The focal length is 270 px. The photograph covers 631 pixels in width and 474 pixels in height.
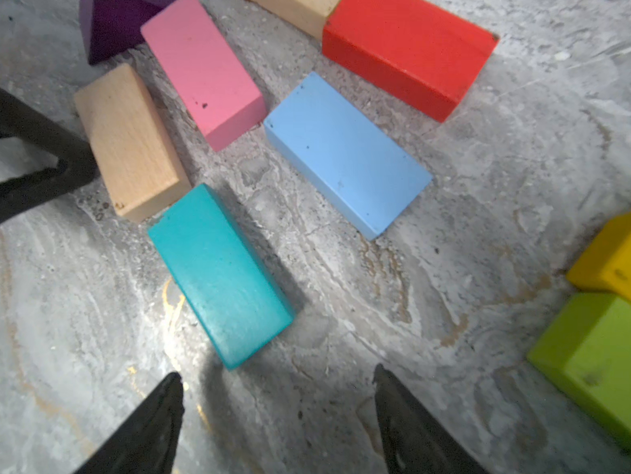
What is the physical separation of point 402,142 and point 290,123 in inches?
1.89

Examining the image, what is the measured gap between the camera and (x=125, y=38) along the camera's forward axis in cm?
11.8

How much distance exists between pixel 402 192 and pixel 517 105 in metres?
0.07

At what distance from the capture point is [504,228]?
11.5 centimetres

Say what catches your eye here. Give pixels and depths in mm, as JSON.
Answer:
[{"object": "teal brick", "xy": [220, 273], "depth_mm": 93}]

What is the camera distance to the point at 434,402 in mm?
105

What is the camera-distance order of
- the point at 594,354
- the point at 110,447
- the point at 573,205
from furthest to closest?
the point at 573,205, the point at 594,354, the point at 110,447

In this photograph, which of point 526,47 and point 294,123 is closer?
point 294,123

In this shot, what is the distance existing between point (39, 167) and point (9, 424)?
10.5 cm

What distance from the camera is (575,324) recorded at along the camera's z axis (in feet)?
0.33

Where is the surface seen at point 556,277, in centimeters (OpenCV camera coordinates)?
(8.7, 1.4, 11.3)

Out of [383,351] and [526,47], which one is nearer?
[383,351]

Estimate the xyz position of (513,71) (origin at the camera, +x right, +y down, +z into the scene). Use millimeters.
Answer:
(82, -65, 125)

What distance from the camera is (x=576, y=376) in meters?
0.09

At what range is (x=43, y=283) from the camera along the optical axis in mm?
106

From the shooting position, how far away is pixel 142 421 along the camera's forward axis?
6.6 cm

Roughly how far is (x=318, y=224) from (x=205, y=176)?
0.176ft

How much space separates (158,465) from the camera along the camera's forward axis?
74mm
